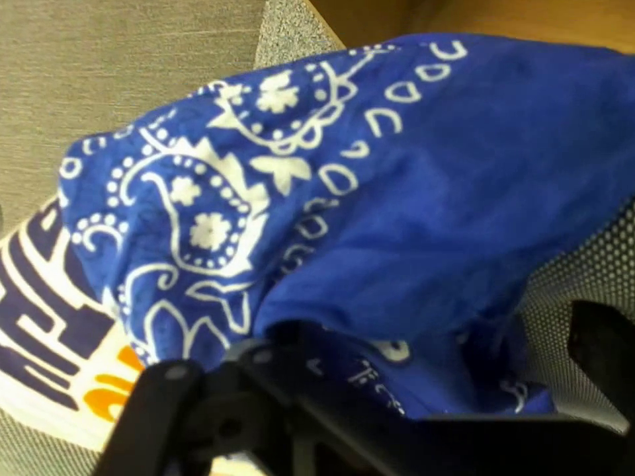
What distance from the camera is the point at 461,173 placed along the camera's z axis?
0.111m

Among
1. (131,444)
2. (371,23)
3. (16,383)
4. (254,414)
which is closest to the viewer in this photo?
(131,444)

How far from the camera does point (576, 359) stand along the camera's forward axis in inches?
5.95

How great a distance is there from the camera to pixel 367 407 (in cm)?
8.9

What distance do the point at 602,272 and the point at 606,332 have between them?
0.021m

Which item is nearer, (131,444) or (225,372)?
(131,444)

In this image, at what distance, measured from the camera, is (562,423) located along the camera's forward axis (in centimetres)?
9.2

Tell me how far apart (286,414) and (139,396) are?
30 mm

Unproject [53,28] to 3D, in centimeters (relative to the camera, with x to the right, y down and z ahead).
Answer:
(-82.9, -66.2, 159.3)

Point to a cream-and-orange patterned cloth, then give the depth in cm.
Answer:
(23, 317), 17.7 cm

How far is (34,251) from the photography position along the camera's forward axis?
6.90 inches

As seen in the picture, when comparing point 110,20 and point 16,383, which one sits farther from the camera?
point 110,20

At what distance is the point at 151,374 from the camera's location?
108 millimetres

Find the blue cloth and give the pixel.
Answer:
(452, 165)

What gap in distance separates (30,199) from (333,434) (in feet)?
5.610

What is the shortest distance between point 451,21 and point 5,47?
4.946 feet

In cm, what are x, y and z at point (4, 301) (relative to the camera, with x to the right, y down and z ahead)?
(-11.0, 2.3, 17.9)

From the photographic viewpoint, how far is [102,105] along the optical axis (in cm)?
145.2

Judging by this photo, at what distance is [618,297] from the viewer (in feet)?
0.418
